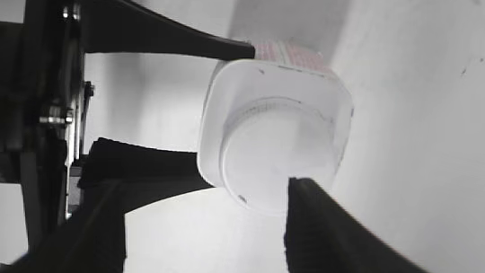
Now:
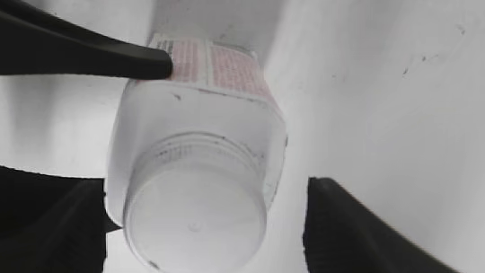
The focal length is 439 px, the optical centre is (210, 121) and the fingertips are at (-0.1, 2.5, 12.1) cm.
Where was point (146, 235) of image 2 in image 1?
[238, 173]
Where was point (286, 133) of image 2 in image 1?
[352, 104]
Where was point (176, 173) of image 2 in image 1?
[263, 122]
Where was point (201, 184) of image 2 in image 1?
[283, 130]
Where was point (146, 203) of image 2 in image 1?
[238, 146]
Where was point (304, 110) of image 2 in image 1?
[366, 110]
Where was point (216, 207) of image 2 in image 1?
[295, 151]
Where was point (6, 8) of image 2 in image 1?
[129, 1]
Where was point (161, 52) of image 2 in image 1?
[245, 41]
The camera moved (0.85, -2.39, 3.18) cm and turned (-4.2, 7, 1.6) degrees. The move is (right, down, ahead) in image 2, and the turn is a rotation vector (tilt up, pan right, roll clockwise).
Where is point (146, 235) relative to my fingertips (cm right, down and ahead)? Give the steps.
Same point in image 1: (238, 173)
Lens distortion: small
Without the rotation = (238, 173) rotated by (4.2, -7, -1.6) degrees = (185, 140)
Shift in y = 140 − 235 = -95 px
Pixels from centre = 140 − 121 = 19 px
Depth = (focal length × move down − pixels from centre × move ahead) / shift = (439 × (-2.39) − 19 × 3.18) / (-95) = (-1049.21 − 60.42) / (-95) = -1109.63 / (-95) = 11.7 cm
Right of the camera = (x − centre x) × depth / focal length = (146 − 210) × 11.7 / 439 = -1.7 cm
Down from the camera = (y − centre y) × depth / focal length = (235 − 121) × 11.7 / 439 = 3.0 cm
From the fingertips = (right, down, depth) − fingertips = (-1.7, 3.0, 11.7) − (-0.1, 2.5, 12.1) = (-1.6, 0.5, -0.4) cm
Between the fingers? yes
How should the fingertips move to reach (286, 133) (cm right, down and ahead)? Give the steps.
Same point in image 1: (352, 104)
Lens distortion: small
Without the rotation = (352, 104) rotated by (4.2, -7, -1.6) degrees = (294, 69)
Shift in y = 69 − 133 = -64 px
Pixels from centre = 69 − 121 = -52 px
Depth = (focal length × move down − pixels from centre × move ahead) / shift = (439 × (-2.39) − (-52) × 3.18) / (-64) = (-1049.21 − (-165.36)) / (-64) = -883.85 / (-64) = 13.8 cm
Right of the camera = (x − centre x) × depth / focal length = (286 − 210) × 13.8 / 439 = 2.4 cm
Down from the camera = (y − centre y) × depth / focal length = (133 − 121) × 13.8 / 439 = 0.4 cm
From the fingertips = (right, down, depth) − fingertips = (2.4, 0.4, 13.8) − (-0.1, 2.5, 12.1) = (2.5, -2.1, 1.7) cm
Between the fingers? no
